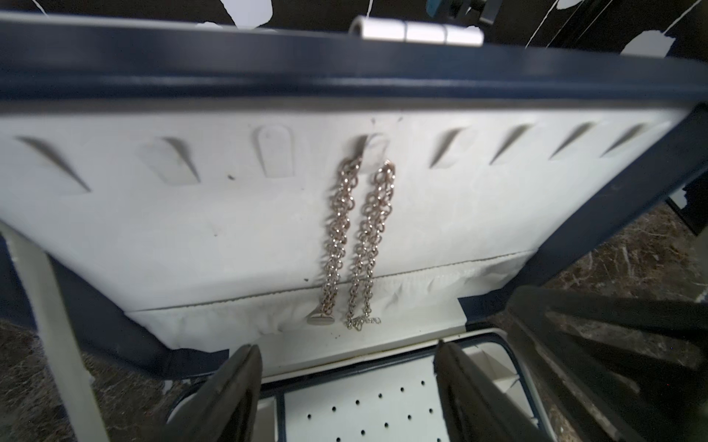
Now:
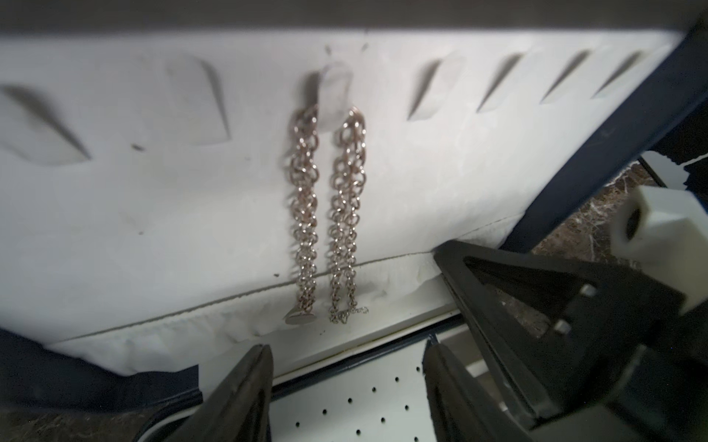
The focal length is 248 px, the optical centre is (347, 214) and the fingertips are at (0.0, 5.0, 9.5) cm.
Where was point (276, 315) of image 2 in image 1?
[299, 314]
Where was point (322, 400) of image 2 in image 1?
[333, 398]
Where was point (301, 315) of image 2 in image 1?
[321, 317]
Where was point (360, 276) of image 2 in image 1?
[376, 286]
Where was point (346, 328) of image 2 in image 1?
[359, 336]
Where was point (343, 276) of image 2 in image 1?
[361, 286]
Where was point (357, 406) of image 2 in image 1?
[364, 408]
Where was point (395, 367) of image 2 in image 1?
[402, 378]
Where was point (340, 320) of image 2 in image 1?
[354, 326]
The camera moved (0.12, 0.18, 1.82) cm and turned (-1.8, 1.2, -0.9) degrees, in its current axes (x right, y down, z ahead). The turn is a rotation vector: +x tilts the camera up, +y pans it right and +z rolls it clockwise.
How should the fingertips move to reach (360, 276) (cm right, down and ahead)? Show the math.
Same point in image 1: (376, 286)
Lens distortion: small
With the camera's turn undone = (376, 286) rotated by (1.8, -1.2, 0.9) degrees = (369, 278)
Shift in x = 369 - 360 = 9 px, too small to triangulate
Depth by eye ≈ 12.5 cm
Right of the camera ≈ 0.6 cm
Down from the camera ≈ 2.9 cm
Offset = (right, down, depth) - fingertips = (0.6, 2.9, 12.5) - (0.0, 5.0, 9.5) = (0.6, -2.1, 3.0) cm
If I closed now, would that point be between the fingertips? no
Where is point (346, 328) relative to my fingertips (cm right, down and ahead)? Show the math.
Same point in image 1: (359, 336)
Lens distortion: small
With the camera's turn undone = (359, 336) rotated by (1.8, -1.2, 0.9) degrees = (352, 327)
Shift in x = 352 - 346 = 6 px, too small to triangulate
Depth by eye ≈ 15.3 cm
Right of the camera ≈ -0.1 cm
Down from the camera ≈ 6.6 cm
Offset = (right, down, depth) - fingertips = (-0.1, 6.6, 15.3) - (0.0, 5.0, 9.5) = (-0.1, 1.6, 5.8) cm
If I closed now, would that point be between the fingertips? no
